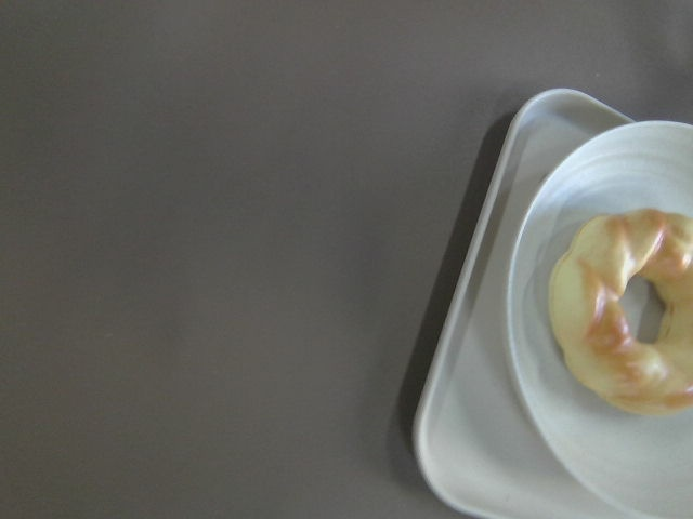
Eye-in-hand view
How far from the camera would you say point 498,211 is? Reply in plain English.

Relative to the camera, point 498,211 sits at a depth of 25.1 centimetres.

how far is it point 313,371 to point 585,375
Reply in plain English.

The straight-line distance between point 313,371 and point 585,375 is 13.2 centimetres.

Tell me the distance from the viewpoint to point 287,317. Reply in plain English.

The distance between the camera and point 287,317 comes out to 21.4 centimetres.

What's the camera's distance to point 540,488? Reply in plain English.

Seen from the camera, point 540,488 lies at a depth of 24.1 centimetres.

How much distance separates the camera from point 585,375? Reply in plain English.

Measured from the camera, point 585,375 is 24.3 centimetres away.

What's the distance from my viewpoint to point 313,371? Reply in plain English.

Point 313,371 has a depth from the camera of 21.4 centimetres.

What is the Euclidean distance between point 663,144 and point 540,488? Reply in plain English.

The direct distance between point 663,144 and point 540,488 works out to 18.7 centimetres.

